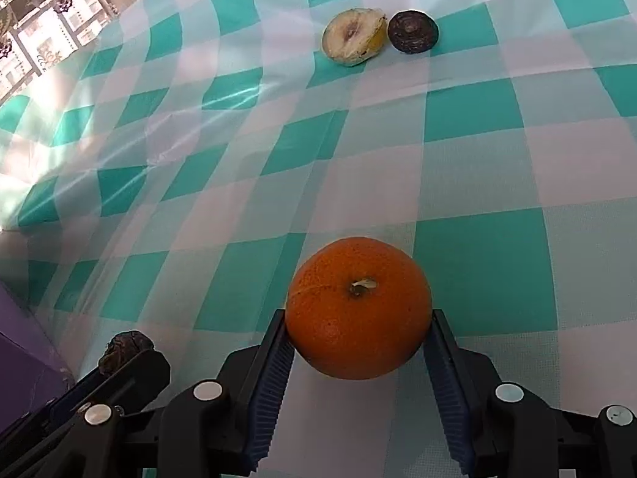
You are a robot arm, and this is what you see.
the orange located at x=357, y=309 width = 1.7 in.
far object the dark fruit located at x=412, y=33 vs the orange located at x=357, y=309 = The dark fruit.
